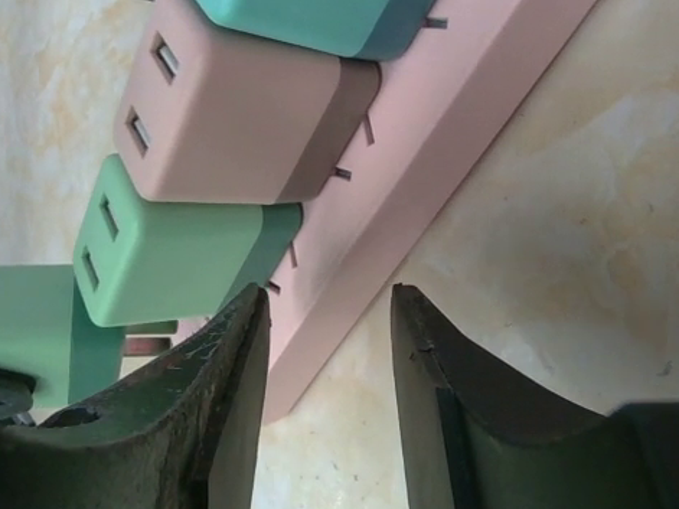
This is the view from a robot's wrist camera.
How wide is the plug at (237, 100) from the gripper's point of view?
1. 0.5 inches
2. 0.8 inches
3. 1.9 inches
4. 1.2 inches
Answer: 3
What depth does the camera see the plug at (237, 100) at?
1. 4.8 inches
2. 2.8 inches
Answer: 1
